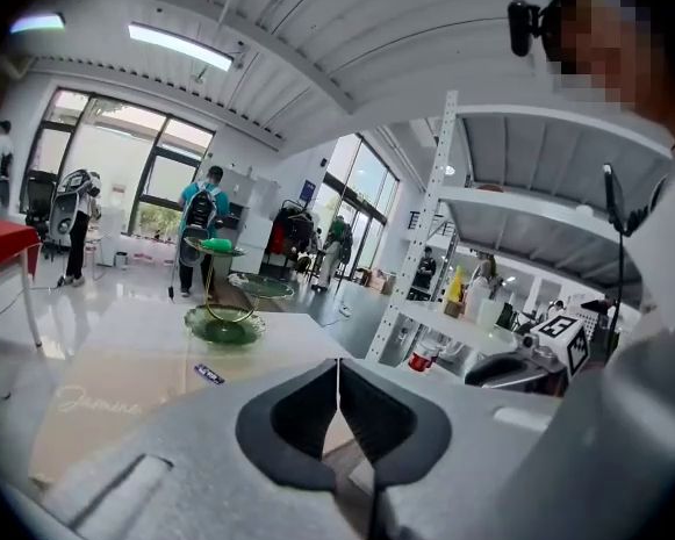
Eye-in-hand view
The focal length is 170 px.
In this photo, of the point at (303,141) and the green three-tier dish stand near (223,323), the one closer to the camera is the green three-tier dish stand near (223,323).
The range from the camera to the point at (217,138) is 7.5 ft.
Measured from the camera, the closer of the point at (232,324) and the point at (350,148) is the point at (232,324).
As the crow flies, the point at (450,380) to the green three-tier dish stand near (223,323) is 3.6 ft.
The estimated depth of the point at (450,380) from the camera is 2.5 ft.
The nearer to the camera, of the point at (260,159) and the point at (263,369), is the point at (263,369).
